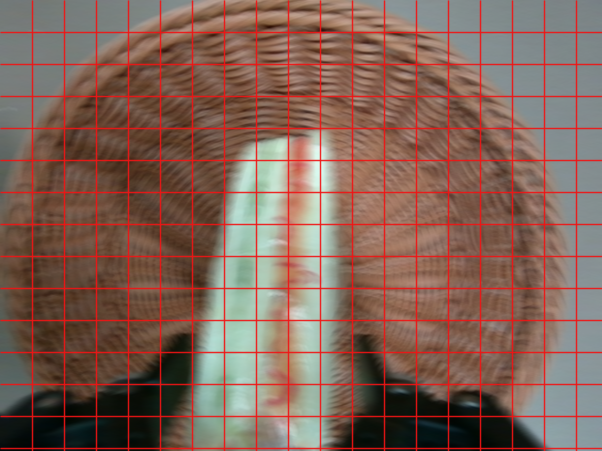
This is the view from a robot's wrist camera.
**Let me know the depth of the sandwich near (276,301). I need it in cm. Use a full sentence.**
From where the picture was taken, the sandwich near (276,301) is about 14 centimeters away.

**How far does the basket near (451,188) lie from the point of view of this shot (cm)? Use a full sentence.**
In this image, the depth of the basket near (451,188) is roughly 21 centimeters.

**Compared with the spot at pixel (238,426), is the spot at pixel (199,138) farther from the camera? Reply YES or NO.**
YES

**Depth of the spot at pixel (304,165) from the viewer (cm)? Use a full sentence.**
Seen from the camera, the spot at pixel (304,165) lies at a depth of 18 centimeters.

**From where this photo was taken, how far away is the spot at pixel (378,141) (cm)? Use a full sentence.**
Seen from the camera, the spot at pixel (378,141) lies at a depth of 21 centimeters.

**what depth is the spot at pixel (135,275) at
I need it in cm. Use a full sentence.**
The estimated depth of the spot at pixel (135,275) from the camera is 23 centimeters.

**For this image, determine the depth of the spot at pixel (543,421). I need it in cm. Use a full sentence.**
The distance from the camera to the spot at pixel (543,421) is 26 centimeters.

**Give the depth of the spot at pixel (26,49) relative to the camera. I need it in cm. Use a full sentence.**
Along the camera's viewing axis, the spot at pixel (26,49) is 22 centimeters out.

